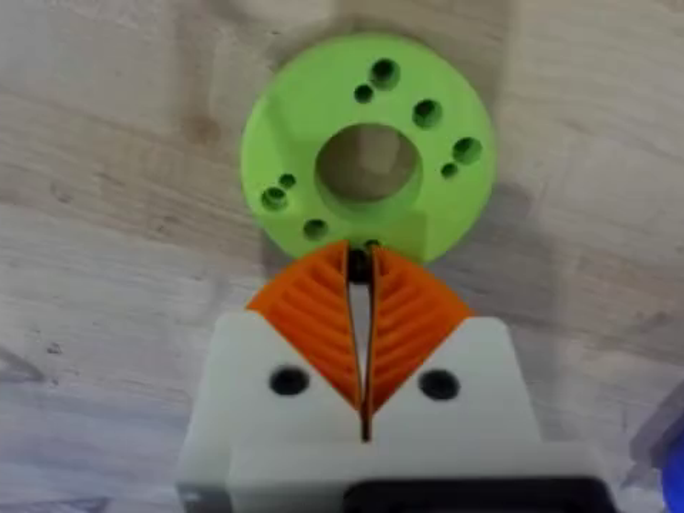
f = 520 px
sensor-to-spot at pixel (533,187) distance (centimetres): 20.7
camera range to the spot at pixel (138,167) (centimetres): 20.1
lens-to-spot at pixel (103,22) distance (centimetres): 17.5
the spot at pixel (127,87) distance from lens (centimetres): 18.6
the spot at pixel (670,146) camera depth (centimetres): 19.9
